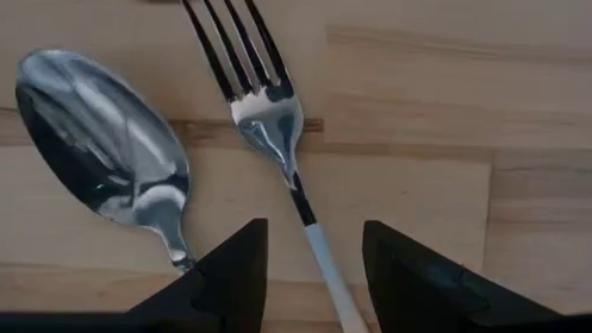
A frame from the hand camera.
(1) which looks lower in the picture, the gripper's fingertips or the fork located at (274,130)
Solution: the gripper's fingertips
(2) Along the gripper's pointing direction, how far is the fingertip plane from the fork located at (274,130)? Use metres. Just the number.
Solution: 0.018
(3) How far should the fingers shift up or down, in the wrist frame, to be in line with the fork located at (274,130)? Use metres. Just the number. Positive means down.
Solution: -0.027
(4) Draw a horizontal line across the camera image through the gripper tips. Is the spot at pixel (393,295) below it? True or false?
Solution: true
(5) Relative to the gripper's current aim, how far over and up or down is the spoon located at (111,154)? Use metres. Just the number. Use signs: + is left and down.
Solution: 0.060, -0.023
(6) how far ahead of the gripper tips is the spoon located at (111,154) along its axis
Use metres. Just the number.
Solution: 0.008
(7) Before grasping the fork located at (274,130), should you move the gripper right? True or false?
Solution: false
